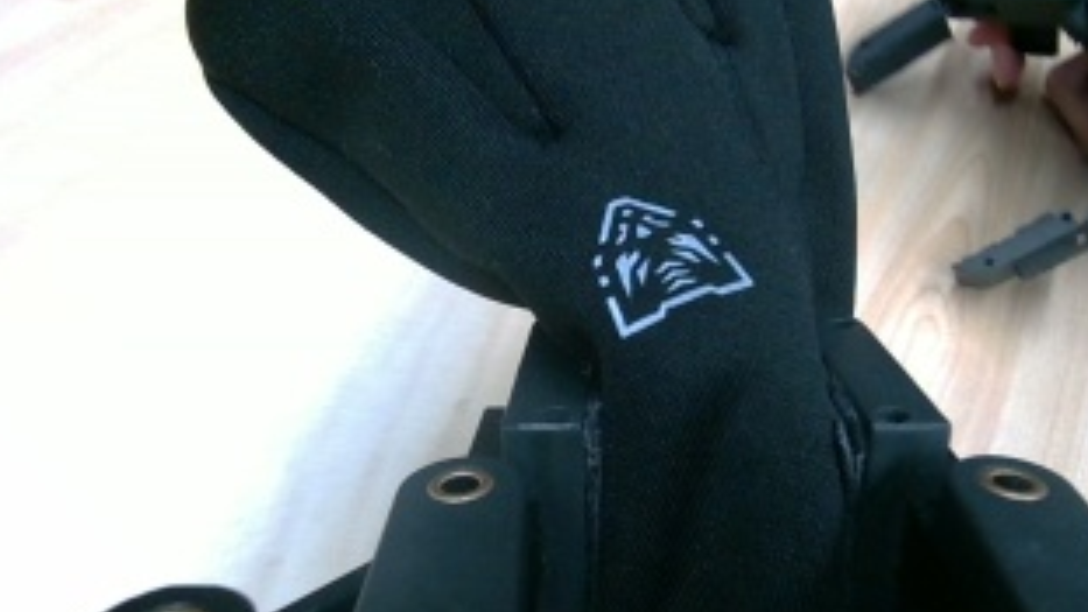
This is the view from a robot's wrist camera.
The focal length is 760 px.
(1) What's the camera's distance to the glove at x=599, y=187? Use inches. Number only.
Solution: 3.6
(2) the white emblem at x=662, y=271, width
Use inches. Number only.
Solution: 0.6
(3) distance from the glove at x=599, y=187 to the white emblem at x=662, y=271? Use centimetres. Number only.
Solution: 1.3
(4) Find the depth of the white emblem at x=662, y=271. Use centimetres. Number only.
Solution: 8.7
